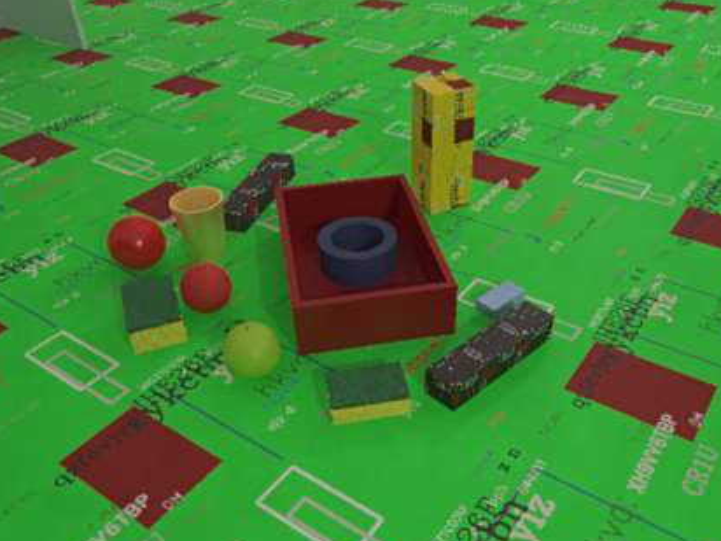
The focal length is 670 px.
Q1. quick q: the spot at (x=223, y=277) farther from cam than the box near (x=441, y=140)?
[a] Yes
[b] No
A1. [b] No

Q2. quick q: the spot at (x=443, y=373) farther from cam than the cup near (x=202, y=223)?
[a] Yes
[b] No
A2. [b] No

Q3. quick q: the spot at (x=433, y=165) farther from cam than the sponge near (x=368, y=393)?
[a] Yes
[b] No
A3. [a] Yes

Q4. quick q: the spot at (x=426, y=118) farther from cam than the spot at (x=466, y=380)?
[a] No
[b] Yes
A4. [b] Yes

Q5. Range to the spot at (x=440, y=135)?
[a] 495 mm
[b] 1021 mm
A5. [b] 1021 mm

